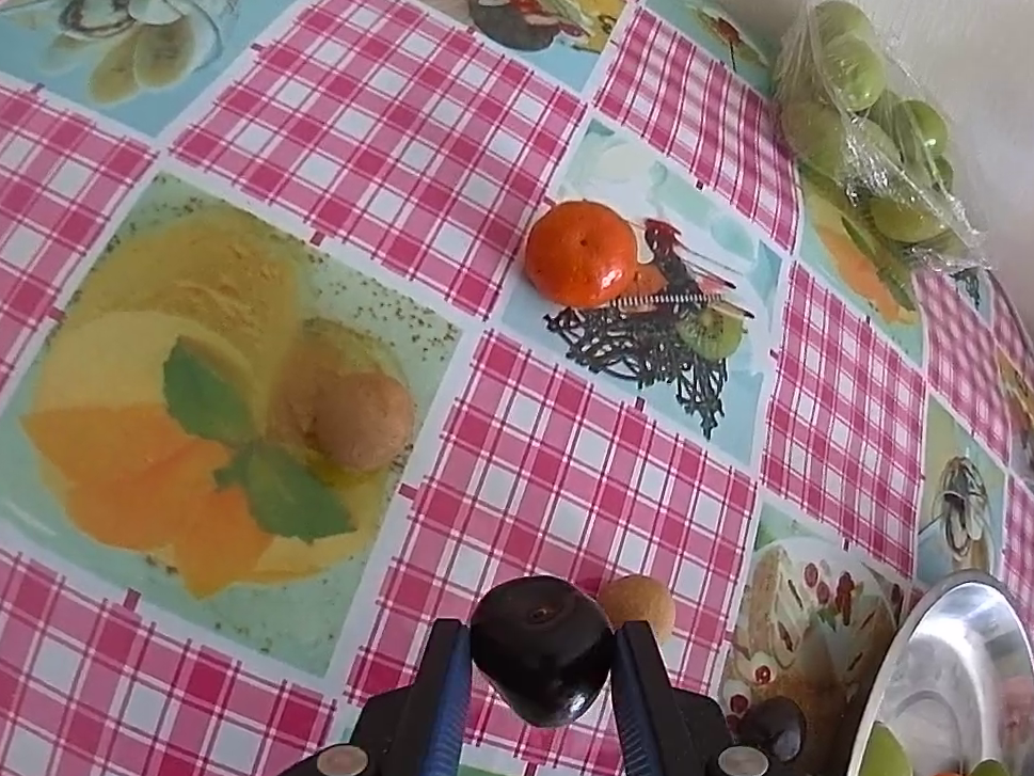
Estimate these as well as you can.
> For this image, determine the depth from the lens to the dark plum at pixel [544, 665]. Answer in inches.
~4.6 in
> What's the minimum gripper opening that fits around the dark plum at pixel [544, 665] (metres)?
~0.029 m
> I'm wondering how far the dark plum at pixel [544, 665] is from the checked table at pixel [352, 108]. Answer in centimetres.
~20.0 cm
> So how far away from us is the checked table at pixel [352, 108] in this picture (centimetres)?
~20.6 cm
